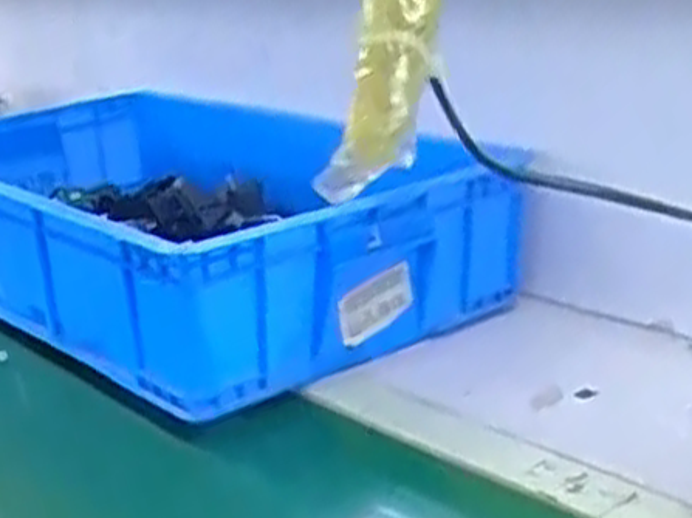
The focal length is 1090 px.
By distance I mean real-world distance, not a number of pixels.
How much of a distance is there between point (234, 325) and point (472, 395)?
205 mm

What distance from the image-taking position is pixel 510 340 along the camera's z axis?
3.271ft

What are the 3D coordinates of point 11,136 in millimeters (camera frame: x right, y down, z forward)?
(-422, -156, 1341)

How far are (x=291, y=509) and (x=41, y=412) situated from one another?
0.277 meters

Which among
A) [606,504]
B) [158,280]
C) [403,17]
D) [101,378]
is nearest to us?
[403,17]

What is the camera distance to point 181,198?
1.206 meters

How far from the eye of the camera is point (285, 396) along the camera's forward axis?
86.8cm

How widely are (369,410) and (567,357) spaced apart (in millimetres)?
197

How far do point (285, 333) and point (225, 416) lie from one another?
0.267ft

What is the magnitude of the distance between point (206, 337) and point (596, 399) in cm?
30.2

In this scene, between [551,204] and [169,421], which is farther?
[551,204]

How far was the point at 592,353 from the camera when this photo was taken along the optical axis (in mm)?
951

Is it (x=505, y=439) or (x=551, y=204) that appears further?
(x=551, y=204)

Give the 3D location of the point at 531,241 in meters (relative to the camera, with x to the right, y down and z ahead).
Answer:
(0.167, -0.014, 1.053)

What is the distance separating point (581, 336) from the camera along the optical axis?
994 millimetres

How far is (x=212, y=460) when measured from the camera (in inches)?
34.05

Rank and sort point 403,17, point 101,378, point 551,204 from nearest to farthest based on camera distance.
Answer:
point 403,17 < point 101,378 < point 551,204

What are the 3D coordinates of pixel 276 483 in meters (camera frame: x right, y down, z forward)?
(-0.054, 0.176, 0.850)

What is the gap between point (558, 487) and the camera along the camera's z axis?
73.6 cm

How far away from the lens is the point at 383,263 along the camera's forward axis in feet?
2.997

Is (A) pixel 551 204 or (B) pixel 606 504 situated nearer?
(B) pixel 606 504

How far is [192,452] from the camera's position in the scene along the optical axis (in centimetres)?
88.0

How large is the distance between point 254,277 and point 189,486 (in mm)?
190
